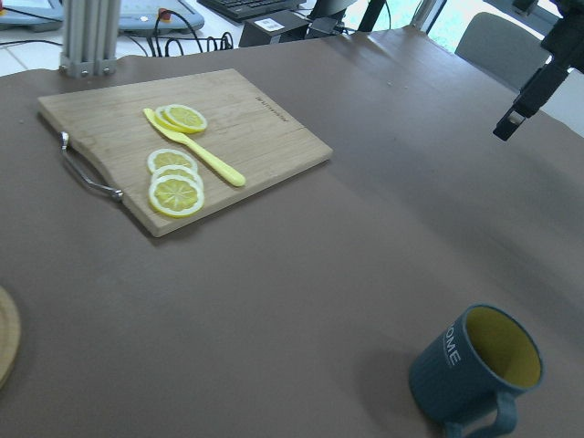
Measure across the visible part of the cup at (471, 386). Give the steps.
Actual size ~ 11.9 cm
Edge pixels: (437, 421), (526, 332)
Apparent size = sqrt((526 - 437)**2 + (421 - 332)**2) = 126 px
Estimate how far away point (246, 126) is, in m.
0.625
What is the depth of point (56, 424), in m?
0.297
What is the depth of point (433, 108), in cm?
100.4
